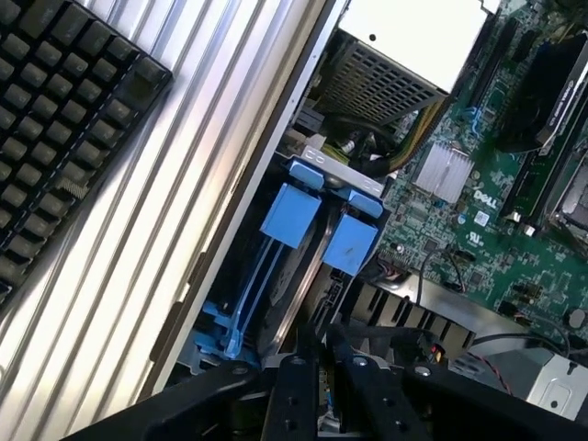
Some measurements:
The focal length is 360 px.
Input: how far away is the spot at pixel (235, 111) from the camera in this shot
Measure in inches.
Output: 12.7 in
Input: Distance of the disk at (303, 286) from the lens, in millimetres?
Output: 188 mm
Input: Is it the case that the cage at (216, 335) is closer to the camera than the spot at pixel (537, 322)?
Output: yes
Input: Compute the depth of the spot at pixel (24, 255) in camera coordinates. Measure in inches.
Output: 10.8 in
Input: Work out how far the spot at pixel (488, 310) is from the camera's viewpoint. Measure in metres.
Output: 0.367 m
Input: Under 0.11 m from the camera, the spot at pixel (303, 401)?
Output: yes
